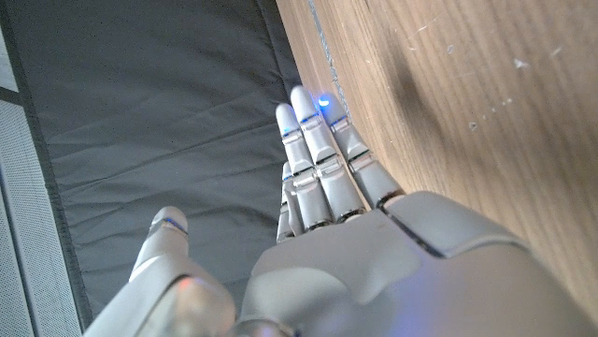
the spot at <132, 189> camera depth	636 millimeters
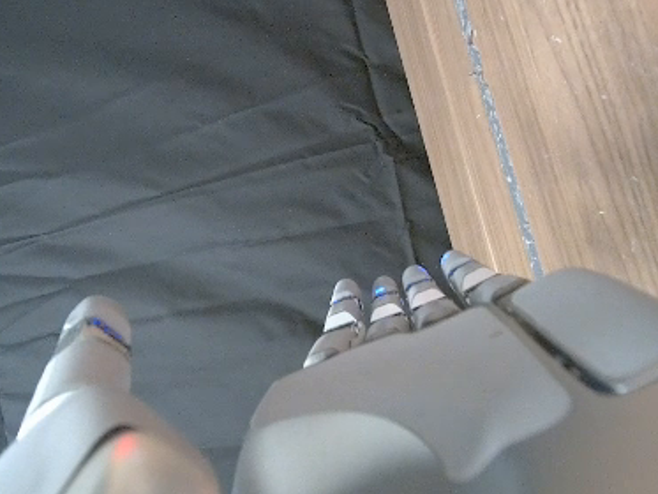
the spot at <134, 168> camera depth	661 millimeters
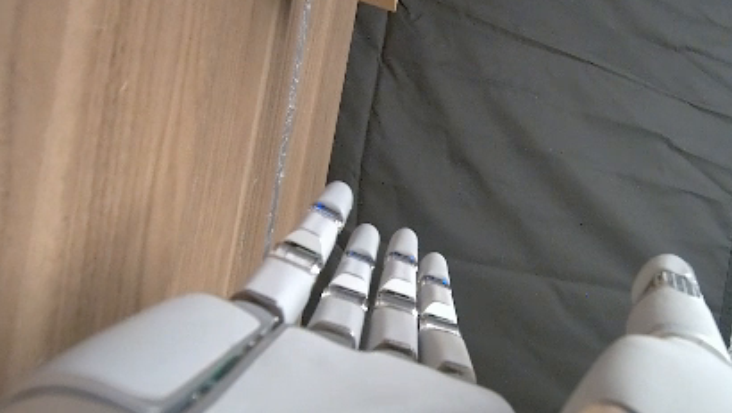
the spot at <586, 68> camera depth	709 millimeters
